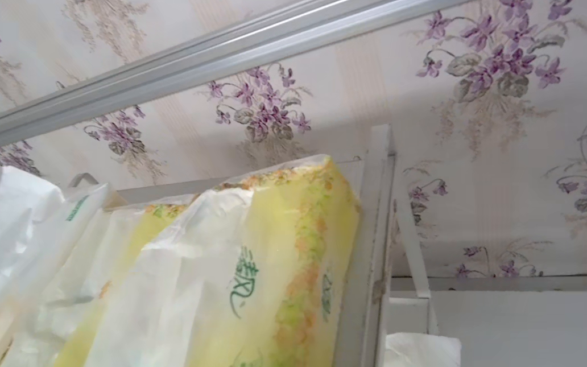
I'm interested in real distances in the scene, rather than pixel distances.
Operator: Estimate the distance that separates the spot at pixel x=516, y=148 and the spot at pixel x=118, y=75. Roughly is fine.
Robot: Approx. 42 centimeters
Operator: What is the distance between the spot at pixel x=437, y=187 and the spot at pixel x=548, y=189, measured point to point? Roughly is fine.
Robot: Approx. 11 centimeters
Operator: Estimate the distance between the camera and the spot at pixel x=548, y=189. Roughly is fine.
Robot: Approx. 45 centimeters
Operator: Tell me if the spot at pixel x=437, y=187 is beyond 29 centimeters from the camera. (yes/no)
Robot: Yes
Operator: How far from the camera would you say the spot at pixel x=152, y=251 is? Roughly is fine.
Robot: Approx. 19 centimeters
Operator: quick check: the spot at pixel x=516, y=148 or the spot at pixel x=29, y=341 closer to cam?
Robot: The spot at pixel x=29, y=341
